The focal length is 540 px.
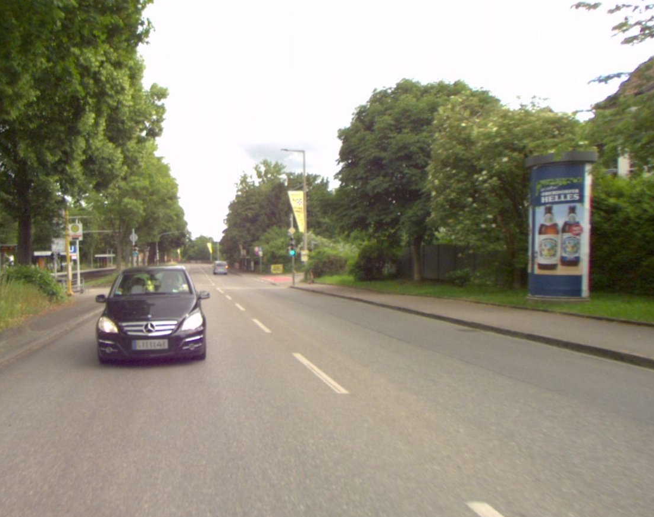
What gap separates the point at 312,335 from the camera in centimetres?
1302

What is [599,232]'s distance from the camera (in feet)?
63.9

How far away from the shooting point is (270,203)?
7881 cm

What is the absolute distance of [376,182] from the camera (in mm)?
25202

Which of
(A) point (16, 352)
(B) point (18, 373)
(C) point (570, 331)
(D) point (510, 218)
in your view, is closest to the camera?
(B) point (18, 373)

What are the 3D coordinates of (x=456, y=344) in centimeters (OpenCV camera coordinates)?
(244, 179, 1217)

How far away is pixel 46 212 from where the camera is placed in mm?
17629

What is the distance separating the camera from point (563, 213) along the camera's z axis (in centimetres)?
1612

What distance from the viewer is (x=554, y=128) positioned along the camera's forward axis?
17903 mm

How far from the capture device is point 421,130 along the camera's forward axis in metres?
25.2

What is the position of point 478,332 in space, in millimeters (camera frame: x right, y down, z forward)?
(3229, 1717, 13768)

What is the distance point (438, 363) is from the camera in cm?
982

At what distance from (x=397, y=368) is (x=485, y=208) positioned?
11231mm

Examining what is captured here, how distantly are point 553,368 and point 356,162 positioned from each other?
20.6m

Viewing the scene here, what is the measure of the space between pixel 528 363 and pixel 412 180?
51.4 ft

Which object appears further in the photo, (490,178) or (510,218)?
(510,218)

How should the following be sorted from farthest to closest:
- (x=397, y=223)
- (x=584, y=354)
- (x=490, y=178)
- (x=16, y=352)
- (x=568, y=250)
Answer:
1. (x=397, y=223)
2. (x=490, y=178)
3. (x=568, y=250)
4. (x=584, y=354)
5. (x=16, y=352)

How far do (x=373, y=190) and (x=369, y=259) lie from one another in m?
9.51

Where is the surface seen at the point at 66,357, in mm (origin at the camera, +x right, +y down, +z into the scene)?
(-4934, 1881, 9372)

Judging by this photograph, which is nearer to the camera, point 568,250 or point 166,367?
point 166,367

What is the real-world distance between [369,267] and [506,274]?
14064mm

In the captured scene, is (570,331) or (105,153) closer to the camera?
(570,331)

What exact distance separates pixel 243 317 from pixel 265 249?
5531cm
